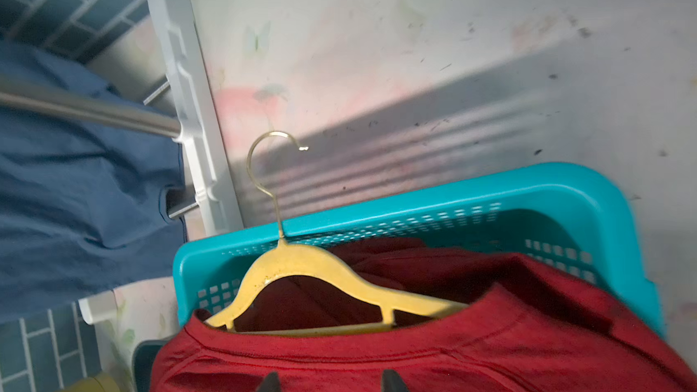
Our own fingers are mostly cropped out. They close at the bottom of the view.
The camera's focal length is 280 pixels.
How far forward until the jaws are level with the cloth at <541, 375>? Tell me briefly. Around 38 mm forward.
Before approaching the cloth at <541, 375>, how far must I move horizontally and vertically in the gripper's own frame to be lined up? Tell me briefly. Move 115 mm to the right and 46 mm down.
